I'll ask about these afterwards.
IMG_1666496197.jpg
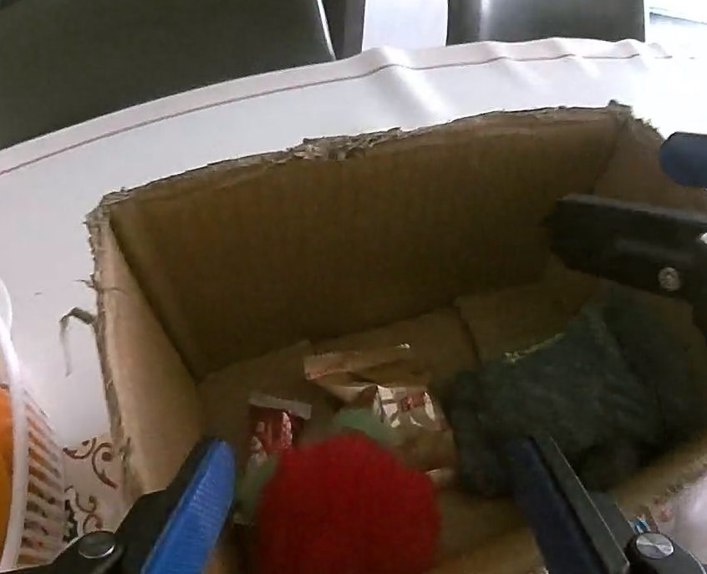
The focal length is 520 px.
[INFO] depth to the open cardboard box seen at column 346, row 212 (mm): 202
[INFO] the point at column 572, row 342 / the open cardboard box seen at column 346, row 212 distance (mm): 125
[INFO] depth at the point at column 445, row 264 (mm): 263
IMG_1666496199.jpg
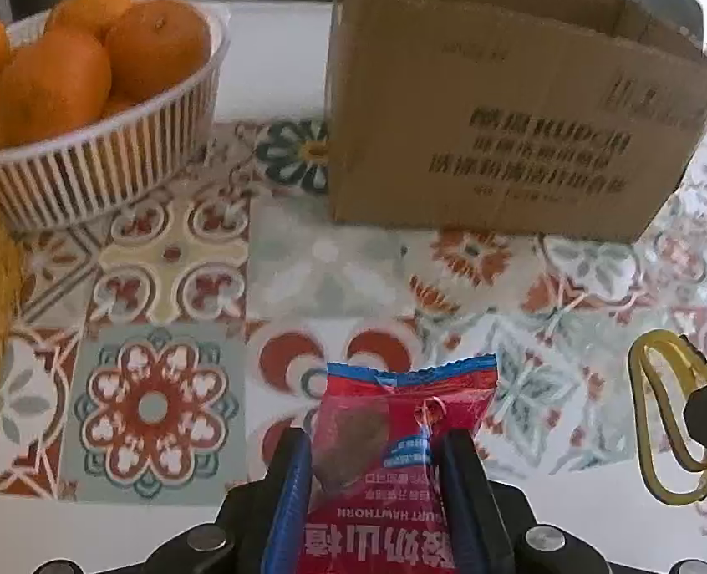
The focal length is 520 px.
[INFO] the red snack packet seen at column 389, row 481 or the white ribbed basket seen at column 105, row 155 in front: red snack packet
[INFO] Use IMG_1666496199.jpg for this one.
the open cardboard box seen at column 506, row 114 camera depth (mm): 254
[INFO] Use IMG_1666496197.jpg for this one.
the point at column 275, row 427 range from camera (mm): 239
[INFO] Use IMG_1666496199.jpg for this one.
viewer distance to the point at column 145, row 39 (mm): 259
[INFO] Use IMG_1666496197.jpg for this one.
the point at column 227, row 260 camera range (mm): 202
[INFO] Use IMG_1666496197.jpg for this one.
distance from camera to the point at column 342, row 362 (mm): 263
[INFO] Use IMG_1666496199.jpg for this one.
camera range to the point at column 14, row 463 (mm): 201
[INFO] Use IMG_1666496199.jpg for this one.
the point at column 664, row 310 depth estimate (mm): 308
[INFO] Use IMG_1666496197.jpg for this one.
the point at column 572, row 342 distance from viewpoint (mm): 231
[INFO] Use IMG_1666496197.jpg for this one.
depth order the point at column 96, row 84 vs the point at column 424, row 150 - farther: point at column 96, row 84
